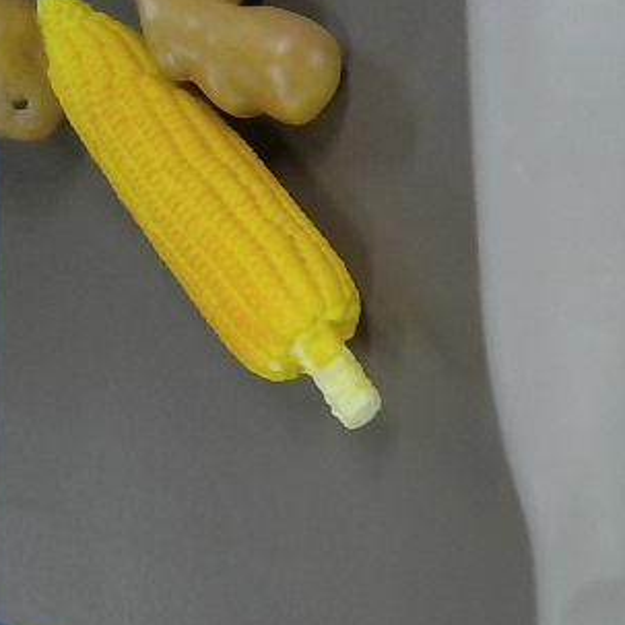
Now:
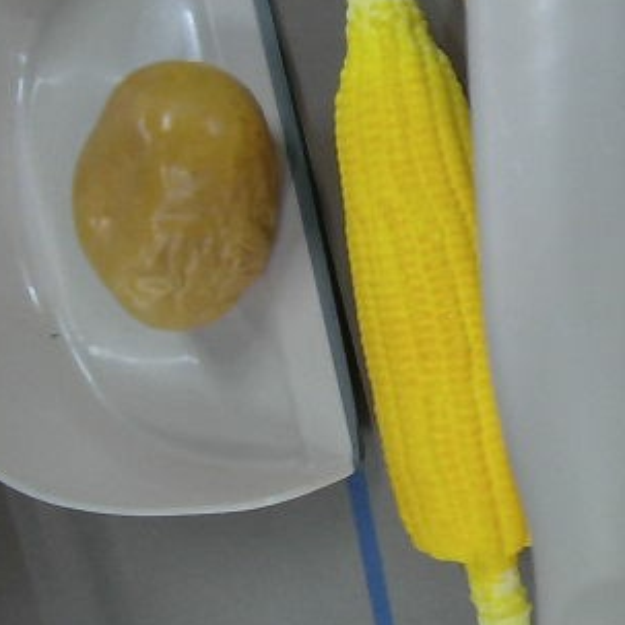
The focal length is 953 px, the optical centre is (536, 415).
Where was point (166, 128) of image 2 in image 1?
out of view
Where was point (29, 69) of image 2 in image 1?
out of view
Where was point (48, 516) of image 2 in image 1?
out of view
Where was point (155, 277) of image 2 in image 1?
out of view
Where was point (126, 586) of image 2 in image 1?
out of view
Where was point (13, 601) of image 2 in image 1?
out of view
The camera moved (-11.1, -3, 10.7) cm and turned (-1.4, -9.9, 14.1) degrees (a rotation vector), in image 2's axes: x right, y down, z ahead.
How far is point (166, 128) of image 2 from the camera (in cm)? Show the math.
Same point in image 1: out of view, so can't triangulate
Estimated depth ≈ 29.0 cm
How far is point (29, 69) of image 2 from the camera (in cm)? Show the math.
Same point in image 1: out of view, so can't triangulate
Estimated depth ≈ 40.3 cm
